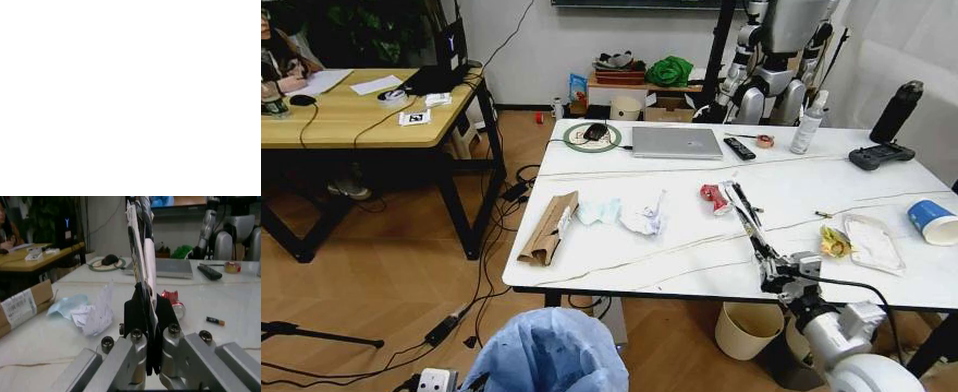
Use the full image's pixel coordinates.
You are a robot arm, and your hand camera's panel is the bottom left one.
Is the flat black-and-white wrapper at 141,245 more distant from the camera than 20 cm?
No
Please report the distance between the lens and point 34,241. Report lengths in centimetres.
234.8
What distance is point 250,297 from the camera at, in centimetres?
46.7
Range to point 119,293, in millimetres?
536
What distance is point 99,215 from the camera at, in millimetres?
2527
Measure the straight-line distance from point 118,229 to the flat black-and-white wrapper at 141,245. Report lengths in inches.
99.7
